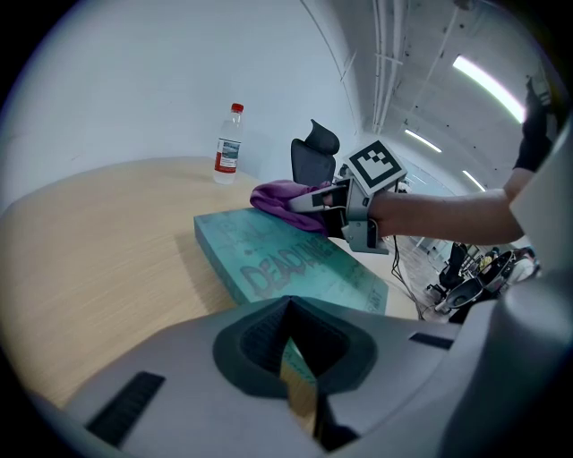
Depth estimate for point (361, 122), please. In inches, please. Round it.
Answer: 110in
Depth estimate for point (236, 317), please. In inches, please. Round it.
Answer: 3in
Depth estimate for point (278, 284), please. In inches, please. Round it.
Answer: 5in
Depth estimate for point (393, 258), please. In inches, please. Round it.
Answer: 13in
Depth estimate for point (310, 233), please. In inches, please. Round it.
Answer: 9in
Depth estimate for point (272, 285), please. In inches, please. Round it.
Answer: 5in
